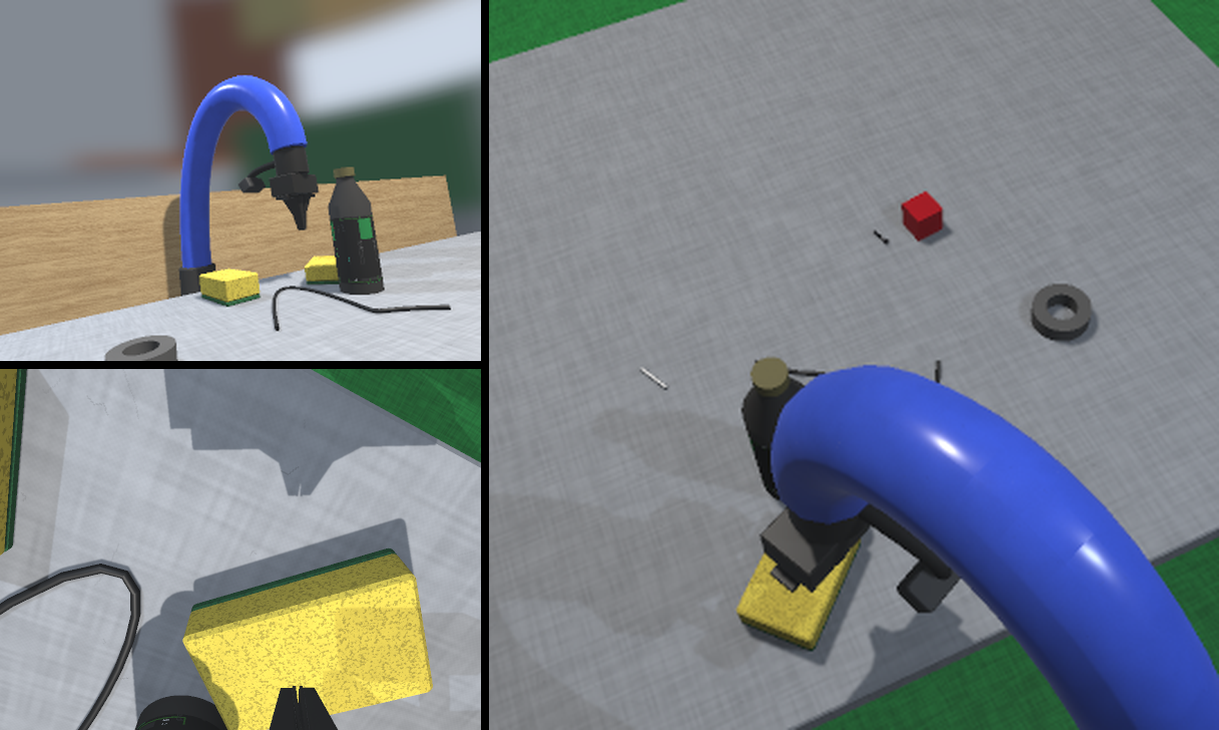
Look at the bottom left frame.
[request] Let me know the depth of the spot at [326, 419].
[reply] 0.163 m
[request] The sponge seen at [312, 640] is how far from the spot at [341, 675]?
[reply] 0.026 m
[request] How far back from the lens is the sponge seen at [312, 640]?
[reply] 0.171 m
